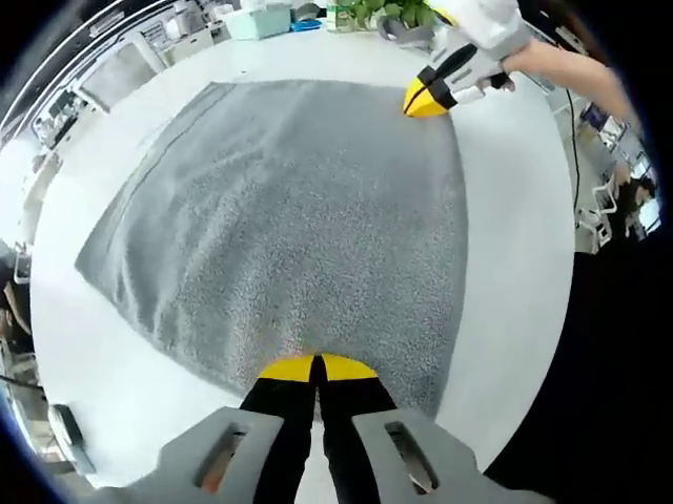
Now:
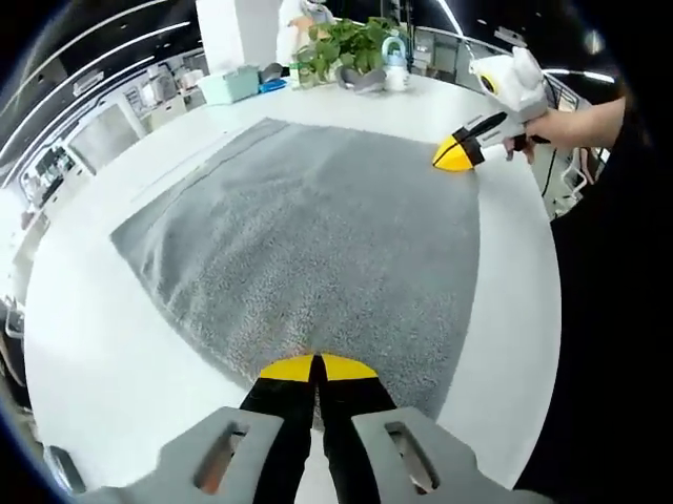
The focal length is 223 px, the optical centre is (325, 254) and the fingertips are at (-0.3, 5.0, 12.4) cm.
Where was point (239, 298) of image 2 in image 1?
[223, 311]
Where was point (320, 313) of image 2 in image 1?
[311, 313]
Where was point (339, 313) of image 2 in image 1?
[330, 308]
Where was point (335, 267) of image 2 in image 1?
[318, 255]
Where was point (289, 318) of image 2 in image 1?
[281, 323]
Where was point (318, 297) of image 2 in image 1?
[306, 294]
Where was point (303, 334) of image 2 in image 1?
[299, 338]
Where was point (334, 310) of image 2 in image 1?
[326, 305]
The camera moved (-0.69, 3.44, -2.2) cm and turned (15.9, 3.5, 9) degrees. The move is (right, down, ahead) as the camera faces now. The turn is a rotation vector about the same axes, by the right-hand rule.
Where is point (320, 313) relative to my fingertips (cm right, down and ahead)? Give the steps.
Match in image 1: (311, 313)
Lens distortion: small
With the camera's turn undone = (311, 313) rotated by (-15.9, -3.5, -9) degrees = (311, 390)
Parallax in y = 390 - 313 = 77 px
Pixels from centre = 390 - 254 = 136 px
Depth = (focal length · move down - pixels from centre · move ahead) / parallax = (223 · 3.44 - 136 · (-2.2)) / 77 = (767.12 - (-299.2)) / 77 = 1066.32 / 77 = 13.8 cm
Right of the camera = (x - centre x) · depth / focal length = (320 - 325) · 13.8 / 223 = -0.3 cm
Down from the camera = (y - centre y) · depth / focal length = (313 - 254) · 13.8 / 223 = 3.7 cm
Offset = (right, down, depth) - fingertips = (-0.3, 3.7, 13.8) - (-0.3, 5.0, 12.4) = (0.0, -1.3, 1.4) cm
Between the fingers? maybe
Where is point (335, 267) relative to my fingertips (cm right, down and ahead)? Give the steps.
Match in image 1: (318, 255)
Lens distortion: small
With the camera's turn undone = (318, 255) rotated by (-15.9, -3.5, -9) degrees = (309, 321)
Parallax in y = 321 - 267 = 54 px
Pixels from centre = 321 - 254 = 67 px
Depth = (focal length · move down - pixels from centre · move ahead) / parallax = (223 · 3.44 - 67 · (-2.2)) / 54 = (767.12 - (-147.4)) / 54 = 914.52 / 54 = 16.9 cm
Right of the camera = (x - centre x) · depth / focal length = (335 - 325) · 16.9 / 223 = 0.8 cm
Down from the camera = (y - centre y) · depth / focal length = (267 - 254) · 16.9 / 223 = 1.0 cm
Offset = (right, down, depth) - fingertips = (0.8, 1.0, 16.9) - (-0.3, 5.0, 12.4) = (1.1, -4.0, 4.5) cm
Between the fingers? no
